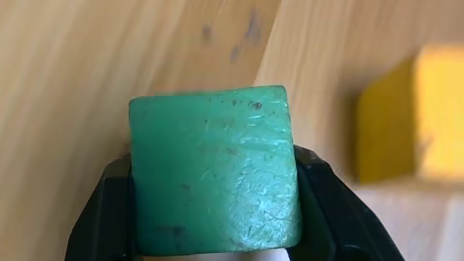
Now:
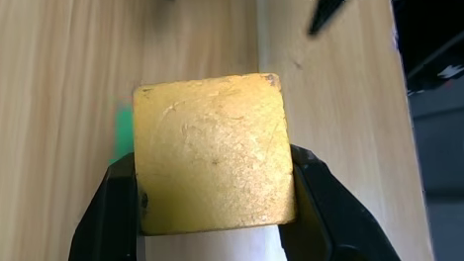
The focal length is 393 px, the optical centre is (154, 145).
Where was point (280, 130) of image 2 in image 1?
moved
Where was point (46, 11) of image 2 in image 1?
out of view
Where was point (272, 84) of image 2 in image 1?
moved
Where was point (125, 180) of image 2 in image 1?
on the gripper
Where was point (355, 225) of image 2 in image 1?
on the gripper
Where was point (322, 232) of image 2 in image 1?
on the gripper
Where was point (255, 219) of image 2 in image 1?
moved
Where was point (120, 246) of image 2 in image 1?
on the gripper
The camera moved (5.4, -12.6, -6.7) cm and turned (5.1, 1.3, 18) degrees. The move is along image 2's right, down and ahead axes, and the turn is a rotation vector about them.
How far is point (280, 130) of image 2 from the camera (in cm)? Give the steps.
Match in image 1: it moved, so can't triangulate
Depth by eye ≈ 10.3 cm
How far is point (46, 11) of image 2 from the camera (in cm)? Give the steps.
Match in image 1: out of view, so can't triangulate
Depth by eye ≈ 29.6 cm
